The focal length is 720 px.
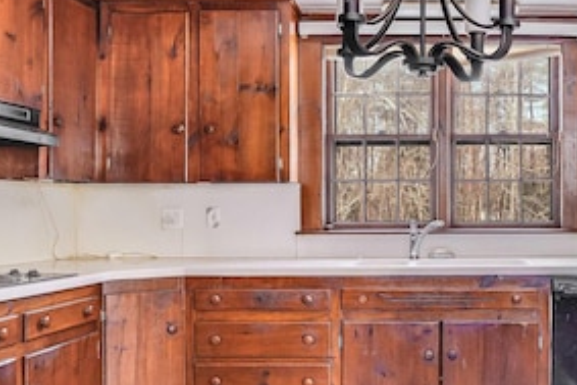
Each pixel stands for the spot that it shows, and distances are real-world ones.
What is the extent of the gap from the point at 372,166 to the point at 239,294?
1.15 meters

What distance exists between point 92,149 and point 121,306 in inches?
38.6

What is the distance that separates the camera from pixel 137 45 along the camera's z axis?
4100mm

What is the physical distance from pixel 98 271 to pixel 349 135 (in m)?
1.57

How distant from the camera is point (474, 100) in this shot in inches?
160

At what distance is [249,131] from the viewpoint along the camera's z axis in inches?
155

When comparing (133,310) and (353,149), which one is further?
(353,149)

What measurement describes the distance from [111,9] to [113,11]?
15 millimetres

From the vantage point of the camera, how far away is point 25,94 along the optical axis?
3.54 meters

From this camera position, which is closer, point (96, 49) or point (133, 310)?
point (133, 310)

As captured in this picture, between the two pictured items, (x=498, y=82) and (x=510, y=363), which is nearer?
(x=510, y=363)

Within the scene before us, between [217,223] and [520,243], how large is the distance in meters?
1.73

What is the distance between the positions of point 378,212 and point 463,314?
3.23 feet

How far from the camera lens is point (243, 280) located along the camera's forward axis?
3543 mm

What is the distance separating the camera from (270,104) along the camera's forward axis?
3.92 metres

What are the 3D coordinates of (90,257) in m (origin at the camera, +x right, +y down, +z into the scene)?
(-1.08, 0.38, 4.34)

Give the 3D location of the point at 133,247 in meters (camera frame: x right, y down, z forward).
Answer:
(-0.85, 0.32, 4.32)

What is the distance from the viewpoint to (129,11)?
4.10 m

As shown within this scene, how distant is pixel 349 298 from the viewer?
3435 millimetres

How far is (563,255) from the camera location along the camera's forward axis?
3838 mm

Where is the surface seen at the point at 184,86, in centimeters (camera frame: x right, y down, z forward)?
(-52, -55, 402)
